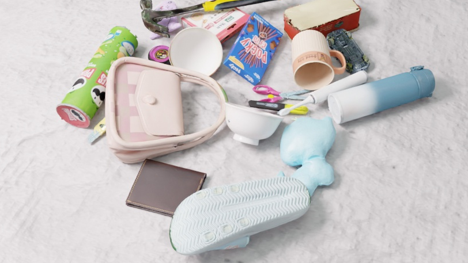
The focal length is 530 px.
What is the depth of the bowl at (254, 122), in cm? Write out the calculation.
Edges: (225, 107), (282, 120)
Physical size across the line of sight ≈ 11.2 cm
Size in pixels = √((282 − 225)² + (120 − 107)²) = 58 px
Distance from the camera = focal length × physical size ÷ size in pixels = 530 × 11.2 ÷ 58 = 102.3 cm
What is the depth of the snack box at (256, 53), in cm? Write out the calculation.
Edges: (269, 22), (239, 75)
Physical size across the line of sight ≈ 13.3 cm
Size in pixels = √((269 − 239)² + (75 − 22)²) = 61 px
Distance from the camera = focal length × physical size ÷ size in pixels = 530 × 13.3 ÷ 61 = 115.6 cm
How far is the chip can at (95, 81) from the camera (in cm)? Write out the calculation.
Edges: (131, 32), (67, 123)
Physical size across the line of sight ≈ 23.2 cm
Size in pixels = √((131 − 67)² + (123 − 32)²) = 111 px
Distance from the camera = focal length × physical size ÷ size in pixels = 530 × 23.2 ÷ 111 = 110.8 cm
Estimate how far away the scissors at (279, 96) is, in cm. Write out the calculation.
Edges: (253, 87), (308, 91)
Physical size across the line of sight ≈ 11.6 cm
Size in pixels = √((308 − 253)² + (91 − 87)²) = 55 px
Distance from the camera = focal length × physical size ÷ size in pixels = 530 × 11.6 ÷ 55 = 111.8 cm
